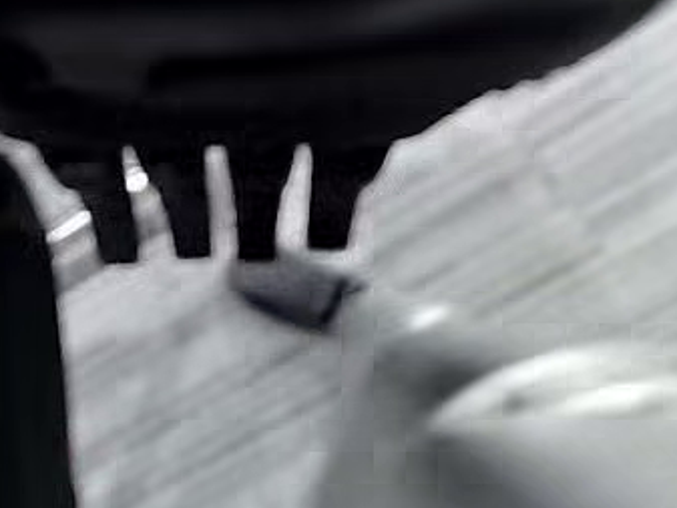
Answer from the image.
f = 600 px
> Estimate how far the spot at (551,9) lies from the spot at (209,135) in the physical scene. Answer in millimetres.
approx. 43 millimetres
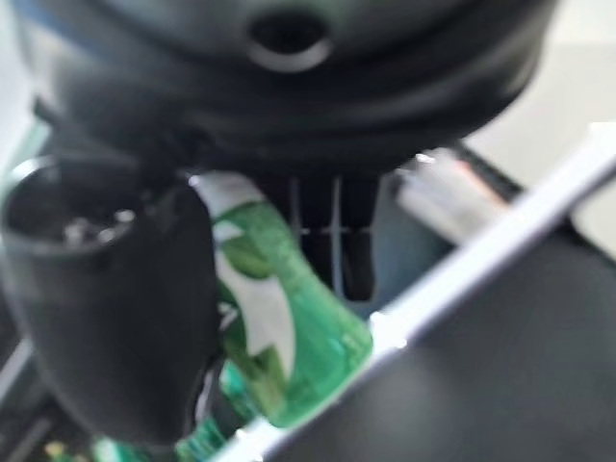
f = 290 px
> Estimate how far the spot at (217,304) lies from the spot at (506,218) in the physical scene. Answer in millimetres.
approx. 267 millimetres
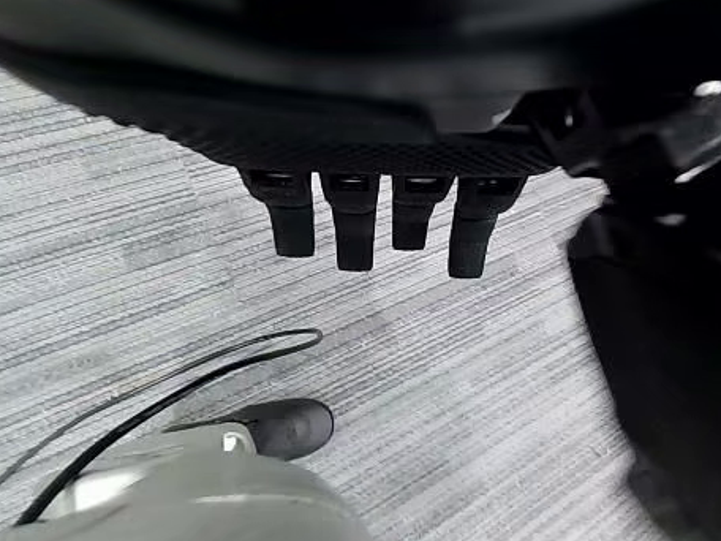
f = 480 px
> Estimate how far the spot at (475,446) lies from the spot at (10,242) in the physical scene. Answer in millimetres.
approx. 586 millimetres
